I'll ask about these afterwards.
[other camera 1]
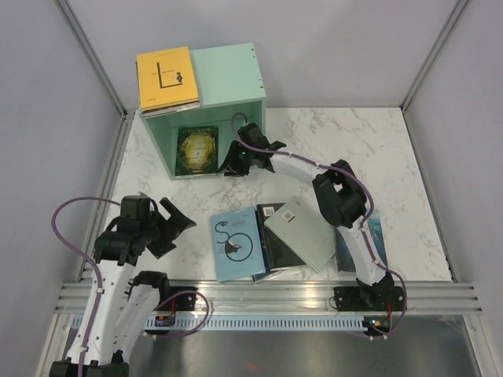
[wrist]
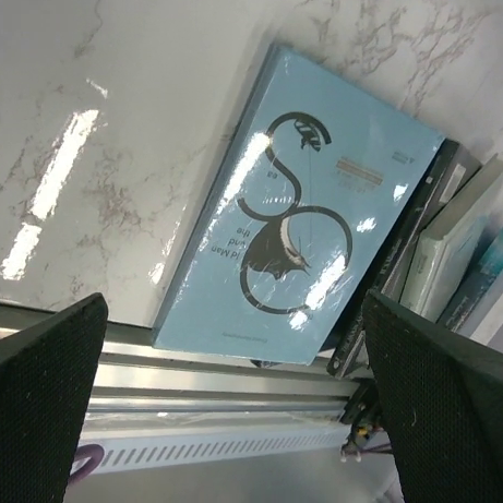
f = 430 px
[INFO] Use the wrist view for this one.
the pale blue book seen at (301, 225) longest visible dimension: 8 inches
